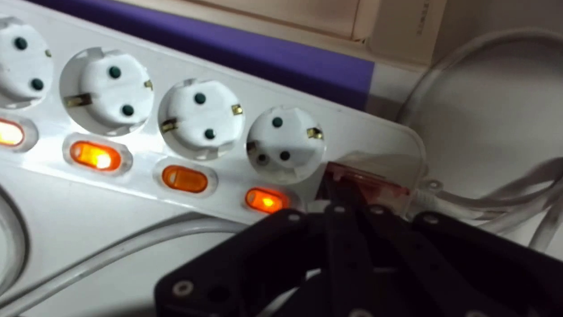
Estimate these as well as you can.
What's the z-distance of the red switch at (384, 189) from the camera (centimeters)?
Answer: The camera is 16.8 cm from the red switch at (384, 189).
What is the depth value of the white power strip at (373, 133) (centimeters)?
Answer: About 16.7 cm.
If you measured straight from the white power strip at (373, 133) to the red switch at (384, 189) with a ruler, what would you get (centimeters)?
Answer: It comes to 2.9 cm.
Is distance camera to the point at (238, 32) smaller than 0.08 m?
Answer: no
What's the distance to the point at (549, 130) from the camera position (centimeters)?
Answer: Its depth is about 22.7 cm.
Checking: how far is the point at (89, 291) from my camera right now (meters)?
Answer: 0.210 m or so.
